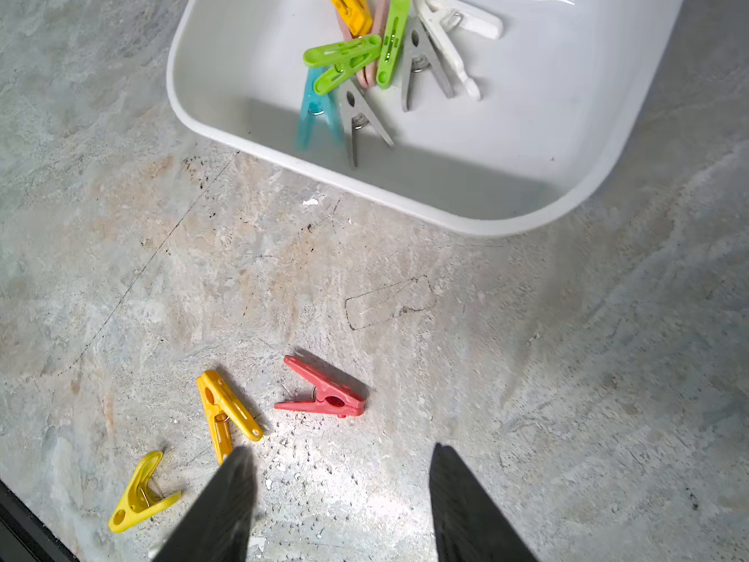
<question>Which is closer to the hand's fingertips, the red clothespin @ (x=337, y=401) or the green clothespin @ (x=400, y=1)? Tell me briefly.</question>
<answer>The red clothespin is nearer.</answer>
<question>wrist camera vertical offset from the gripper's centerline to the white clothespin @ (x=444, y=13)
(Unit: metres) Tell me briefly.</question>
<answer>Jog 0.109 m up.</answer>
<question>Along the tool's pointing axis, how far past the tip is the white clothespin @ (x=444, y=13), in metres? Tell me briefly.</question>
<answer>The white clothespin @ (x=444, y=13) is 0.214 m ahead.</answer>
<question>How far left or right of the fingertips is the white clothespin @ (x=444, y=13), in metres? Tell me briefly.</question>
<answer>From here, 0.068 m to the right.</answer>
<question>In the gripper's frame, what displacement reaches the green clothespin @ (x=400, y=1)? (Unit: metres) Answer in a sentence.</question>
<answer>Shift 0.040 m to the right, 0.115 m up and 0.213 m forward.</answer>
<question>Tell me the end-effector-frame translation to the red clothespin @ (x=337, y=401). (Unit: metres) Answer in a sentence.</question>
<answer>The gripper should go 0.001 m to the right, 0.084 m down and 0.100 m forward.</answer>
